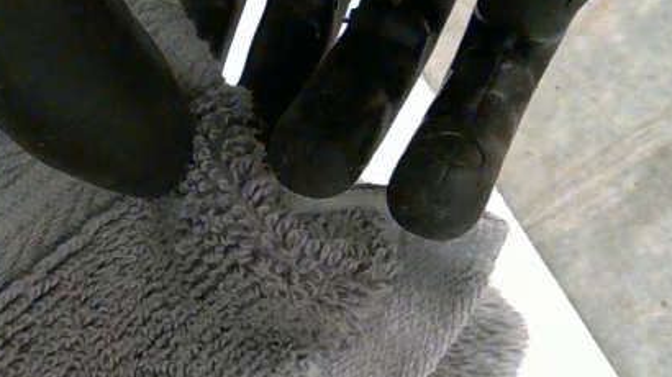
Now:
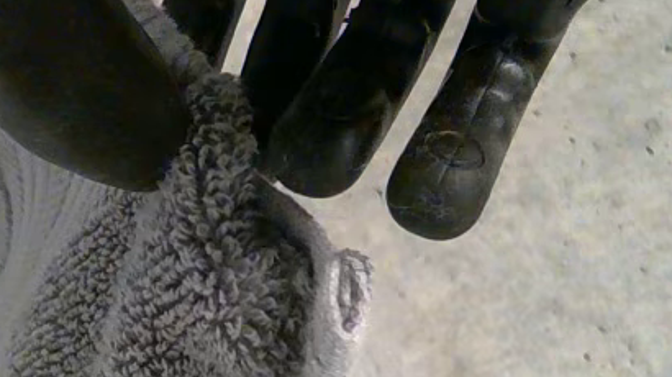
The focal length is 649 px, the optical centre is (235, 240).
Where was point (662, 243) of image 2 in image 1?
out of view
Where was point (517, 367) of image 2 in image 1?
out of view
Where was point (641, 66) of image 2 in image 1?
out of view
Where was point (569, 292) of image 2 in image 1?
out of view
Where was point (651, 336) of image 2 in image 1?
out of view
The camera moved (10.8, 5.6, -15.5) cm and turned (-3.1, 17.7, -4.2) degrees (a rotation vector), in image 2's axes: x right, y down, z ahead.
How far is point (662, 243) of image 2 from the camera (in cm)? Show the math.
Same point in image 1: out of view, so can't triangulate
Depth ≈ 54.5 cm
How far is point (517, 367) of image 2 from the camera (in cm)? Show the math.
Same point in image 1: out of view, so can't triangulate
Depth ≈ 59.0 cm
